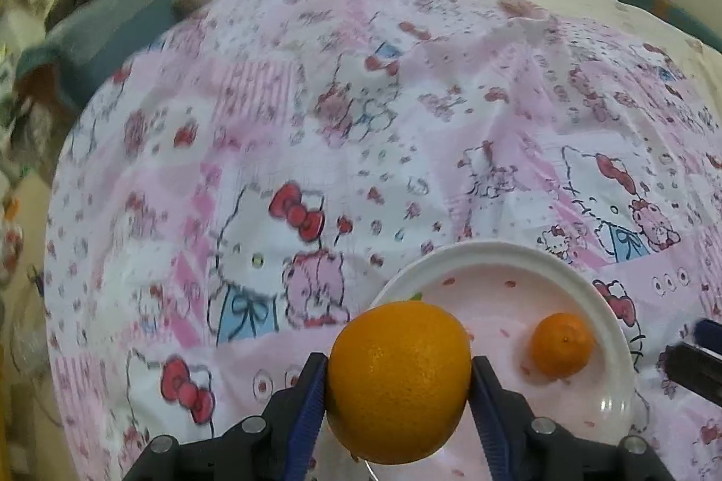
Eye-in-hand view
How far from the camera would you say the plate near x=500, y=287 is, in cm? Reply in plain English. Looking through the camera, the plate near x=500, y=287 is about 23cm away.
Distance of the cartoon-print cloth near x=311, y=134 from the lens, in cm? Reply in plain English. In camera coordinates, the cartoon-print cloth near x=311, y=134 has a depth of 29cm.
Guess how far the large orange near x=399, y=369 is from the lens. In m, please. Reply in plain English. Looking through the camera, the large orange near x=399, y=369 is about 0.10m away.
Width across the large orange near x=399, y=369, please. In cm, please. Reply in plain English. A gripper closing on the large orange near x=399, y=369 needs an opening of about 5cm.
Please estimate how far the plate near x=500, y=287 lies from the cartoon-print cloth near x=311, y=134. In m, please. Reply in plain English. The Euclidean distance from the plate near x=500, y=287 to the cartoon-print cloth near x=311, y=134 measures 0.23m.
